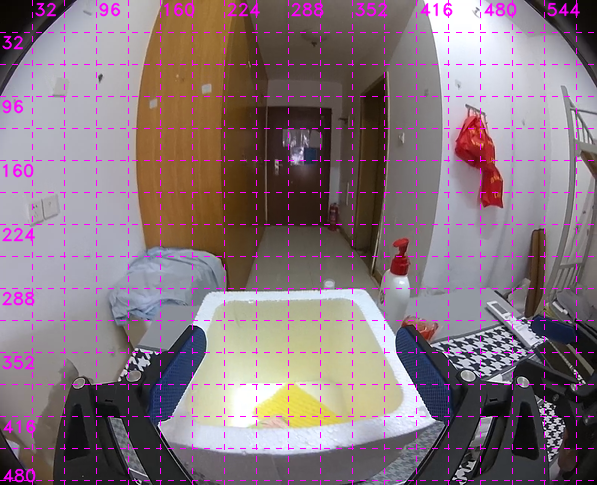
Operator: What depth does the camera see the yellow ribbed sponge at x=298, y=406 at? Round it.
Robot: Estimated at 24 cm.
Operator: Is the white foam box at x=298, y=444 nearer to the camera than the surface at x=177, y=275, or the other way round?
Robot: That would be the white foam box at x=298, y=444.
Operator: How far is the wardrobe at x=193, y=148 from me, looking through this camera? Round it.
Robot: That's 109 cm.
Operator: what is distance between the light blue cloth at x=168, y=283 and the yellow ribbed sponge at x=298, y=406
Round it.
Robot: Roughly 101 cm.
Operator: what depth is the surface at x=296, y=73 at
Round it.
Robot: I'd estimate 268 cm.
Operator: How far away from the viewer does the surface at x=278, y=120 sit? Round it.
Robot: It's about 319 cm away.
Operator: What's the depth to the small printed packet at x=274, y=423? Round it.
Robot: 22 cm from the camera.
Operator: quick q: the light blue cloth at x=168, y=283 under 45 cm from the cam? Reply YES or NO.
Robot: NO
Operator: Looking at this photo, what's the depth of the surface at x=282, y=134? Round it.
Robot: About 329 cm from the camera.
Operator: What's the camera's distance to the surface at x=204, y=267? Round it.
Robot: Roughly 118 cm.
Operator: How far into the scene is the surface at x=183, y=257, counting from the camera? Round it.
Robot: The surface at x=183, y=257 sits about 122 cm away.
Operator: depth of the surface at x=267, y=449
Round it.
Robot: Estimated at 9 cm.
